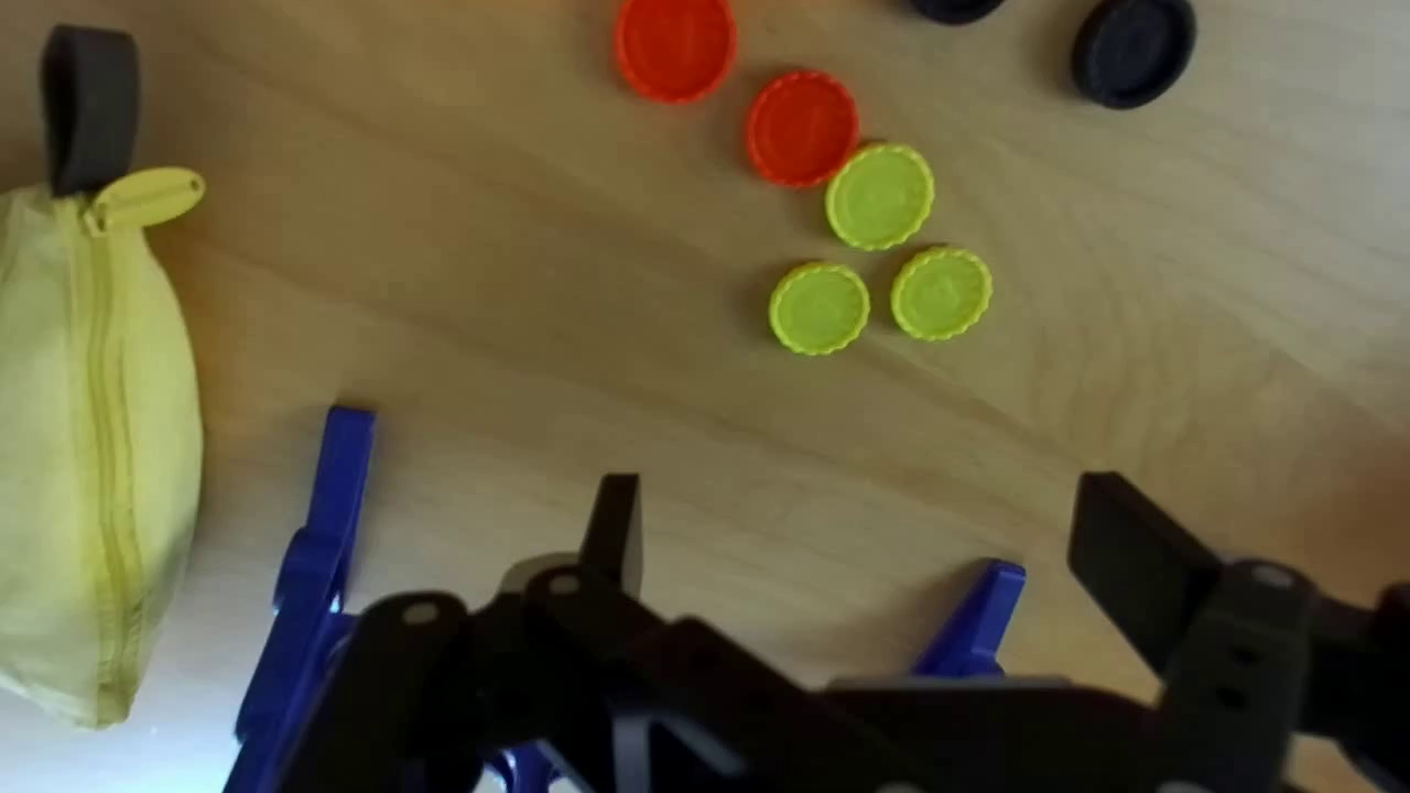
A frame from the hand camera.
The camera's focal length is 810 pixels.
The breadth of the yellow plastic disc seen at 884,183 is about 0.03 m.
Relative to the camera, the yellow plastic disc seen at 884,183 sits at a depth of 0.24 m.
